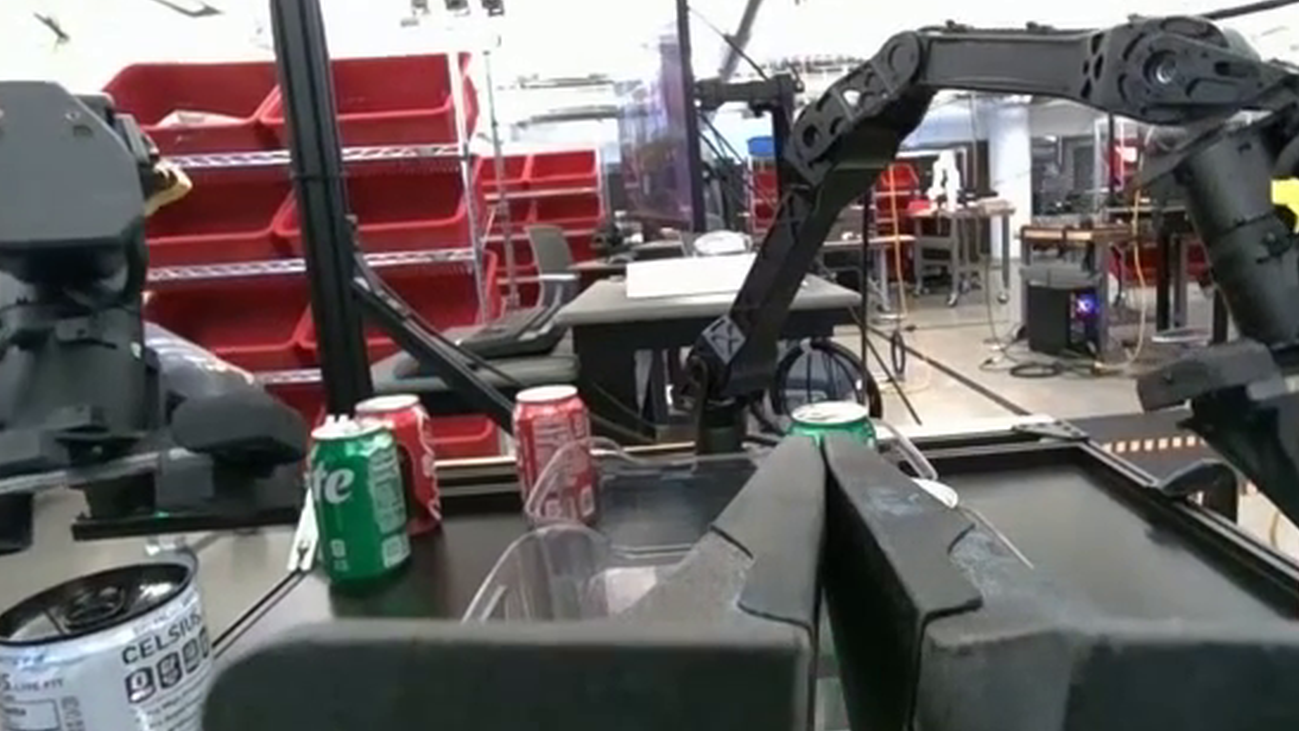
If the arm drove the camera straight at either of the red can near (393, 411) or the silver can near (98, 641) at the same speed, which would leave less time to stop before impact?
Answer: the silver can
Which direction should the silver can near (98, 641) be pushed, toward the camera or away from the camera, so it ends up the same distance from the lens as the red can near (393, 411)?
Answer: away from the camera
